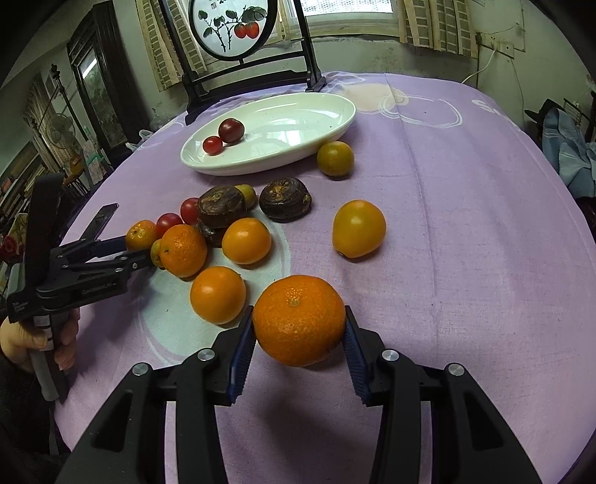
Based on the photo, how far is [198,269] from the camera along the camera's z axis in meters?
0.18

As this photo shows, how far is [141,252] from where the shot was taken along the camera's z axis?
183mm

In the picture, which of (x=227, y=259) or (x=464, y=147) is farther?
(x=464, y=147)

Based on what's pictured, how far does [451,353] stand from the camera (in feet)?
0.35

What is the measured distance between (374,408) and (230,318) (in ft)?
0.34

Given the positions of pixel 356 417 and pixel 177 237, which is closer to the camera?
pixel 356 417

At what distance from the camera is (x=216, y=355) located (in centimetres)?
7.2

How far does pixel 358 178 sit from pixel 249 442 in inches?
9.38

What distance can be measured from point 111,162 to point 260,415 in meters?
2.19

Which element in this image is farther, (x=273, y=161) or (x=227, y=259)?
(x=273, y=161)

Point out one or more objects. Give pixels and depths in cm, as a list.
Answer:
- yellow-orange tomato [358, 229]: 14.5 cm
- greenish fruit [335, 158]: 20.4 cm
- plate [298, 123]: 31.1 cm
- dark wooden stand [256, 82]: 44.7 cm

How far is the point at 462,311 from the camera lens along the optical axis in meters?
0.12

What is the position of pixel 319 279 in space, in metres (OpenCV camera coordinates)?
(0.010, 0.012, 0.112)

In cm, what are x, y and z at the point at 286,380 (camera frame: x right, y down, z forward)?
(-0.8, 7.6, 12.2)

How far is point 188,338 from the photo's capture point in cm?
14.8

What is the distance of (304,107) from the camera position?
33.8 cm

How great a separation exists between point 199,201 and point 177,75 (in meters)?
1.18

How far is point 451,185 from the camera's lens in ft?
0.61
